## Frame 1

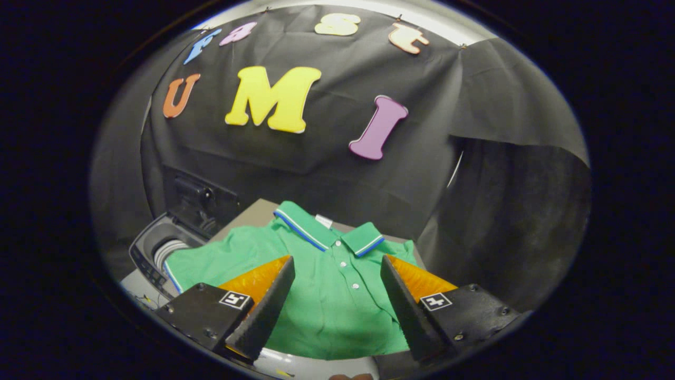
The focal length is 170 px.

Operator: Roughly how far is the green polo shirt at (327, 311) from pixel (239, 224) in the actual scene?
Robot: roughly 9.1 inches
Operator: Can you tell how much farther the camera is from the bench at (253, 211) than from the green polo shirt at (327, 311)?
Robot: roughly 6.7 inches
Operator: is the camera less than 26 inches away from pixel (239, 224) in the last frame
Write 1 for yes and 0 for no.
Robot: 1
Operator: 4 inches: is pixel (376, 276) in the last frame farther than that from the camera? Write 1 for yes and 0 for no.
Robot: 1
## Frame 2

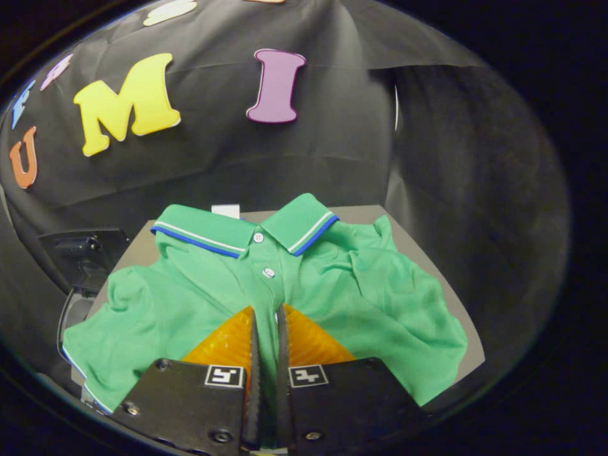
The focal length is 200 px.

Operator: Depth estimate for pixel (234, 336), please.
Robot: roughly 3.6 inches
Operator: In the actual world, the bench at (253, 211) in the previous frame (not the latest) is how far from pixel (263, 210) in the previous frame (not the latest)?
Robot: roughly 0.9 inches
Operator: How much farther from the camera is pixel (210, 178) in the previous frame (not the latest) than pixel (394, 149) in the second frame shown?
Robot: 3.5 inches
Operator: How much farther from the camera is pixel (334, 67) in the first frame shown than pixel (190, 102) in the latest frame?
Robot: 4.1 inches
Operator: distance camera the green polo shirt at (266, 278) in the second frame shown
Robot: roughly 6.4 inches
